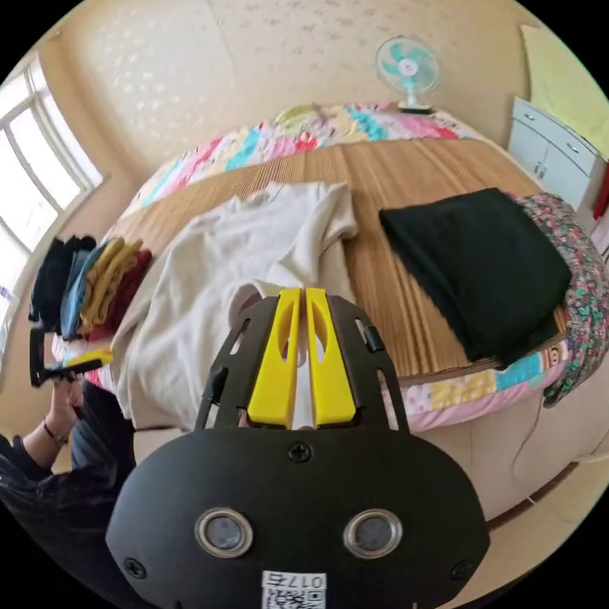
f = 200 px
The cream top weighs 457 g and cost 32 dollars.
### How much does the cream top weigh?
457 g

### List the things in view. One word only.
Clothes

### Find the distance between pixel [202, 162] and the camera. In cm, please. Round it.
~101 centimetres

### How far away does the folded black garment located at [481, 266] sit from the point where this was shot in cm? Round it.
~28 centimetres

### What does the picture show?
A black and yellow gripper is held over a bed with a brown striped mat, where a cream top is laid out between a stack of folded garments and a folded black one.

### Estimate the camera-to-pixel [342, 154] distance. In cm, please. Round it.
~65 centimetres

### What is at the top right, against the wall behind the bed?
An electric fan

